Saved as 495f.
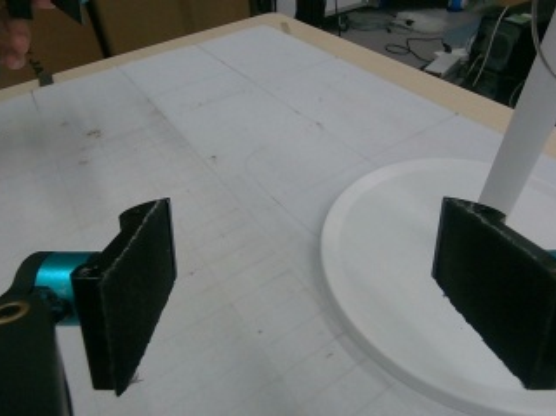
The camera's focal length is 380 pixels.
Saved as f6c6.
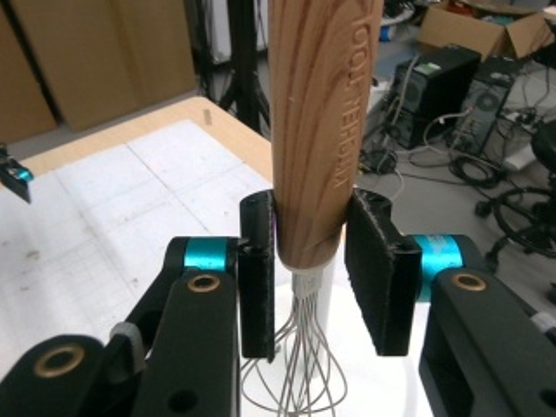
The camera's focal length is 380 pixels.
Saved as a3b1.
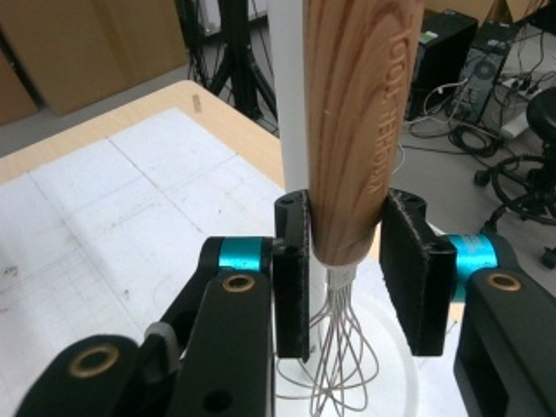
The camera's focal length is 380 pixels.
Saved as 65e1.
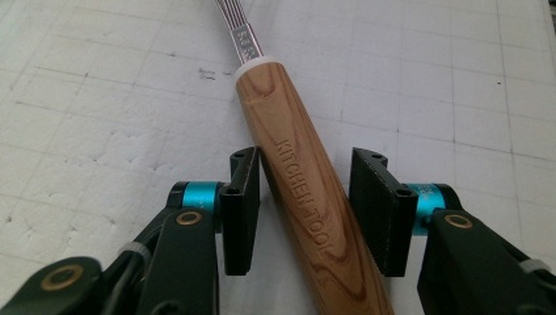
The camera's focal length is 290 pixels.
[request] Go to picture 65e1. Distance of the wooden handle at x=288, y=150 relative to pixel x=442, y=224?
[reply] 4.6cm.
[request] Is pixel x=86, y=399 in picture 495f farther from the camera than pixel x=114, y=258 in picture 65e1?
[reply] Yes.
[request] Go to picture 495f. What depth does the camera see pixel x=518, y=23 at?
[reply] 129.5cm.
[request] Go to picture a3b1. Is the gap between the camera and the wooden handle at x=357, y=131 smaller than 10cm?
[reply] Yes.
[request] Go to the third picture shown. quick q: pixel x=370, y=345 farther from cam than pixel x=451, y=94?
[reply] No.
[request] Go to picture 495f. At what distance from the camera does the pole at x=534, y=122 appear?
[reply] 18.4cm.
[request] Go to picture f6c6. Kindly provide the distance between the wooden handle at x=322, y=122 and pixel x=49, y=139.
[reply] 207.5cm.
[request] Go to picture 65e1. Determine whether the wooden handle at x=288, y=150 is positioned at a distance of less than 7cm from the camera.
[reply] No.
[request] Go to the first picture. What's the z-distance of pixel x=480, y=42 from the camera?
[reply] 146.3cm.
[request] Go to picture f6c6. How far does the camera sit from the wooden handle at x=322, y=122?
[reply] 8.3cm.
